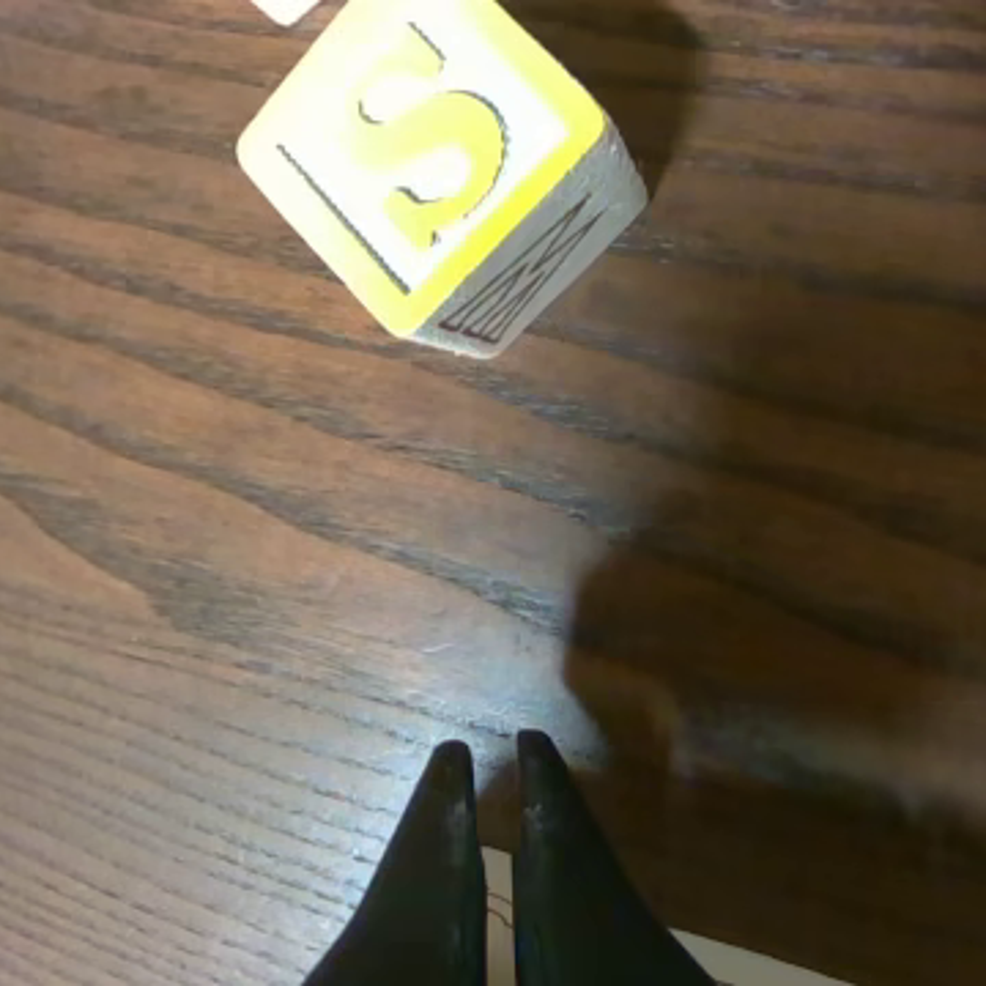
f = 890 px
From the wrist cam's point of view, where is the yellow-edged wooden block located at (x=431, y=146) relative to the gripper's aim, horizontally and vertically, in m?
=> Lining up the fingers on the yellow-edged wooden block located at (x=431, y=146) means moving them 0.004 m left and 0.065 m up.
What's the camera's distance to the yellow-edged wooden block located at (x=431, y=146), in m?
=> The depth of the yellow-edged wooden block located at (x=431, y=146) is 0.089 m.
